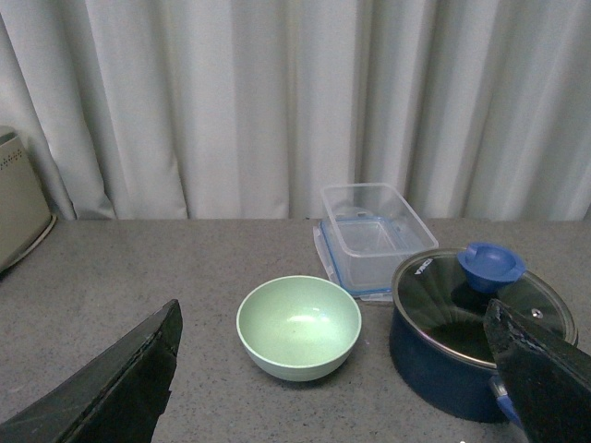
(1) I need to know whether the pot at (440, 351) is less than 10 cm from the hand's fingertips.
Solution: No.
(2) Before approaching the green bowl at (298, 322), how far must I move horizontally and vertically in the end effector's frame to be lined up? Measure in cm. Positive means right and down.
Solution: [-0.5, 25.6]
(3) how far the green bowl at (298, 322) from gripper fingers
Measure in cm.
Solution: 36.1
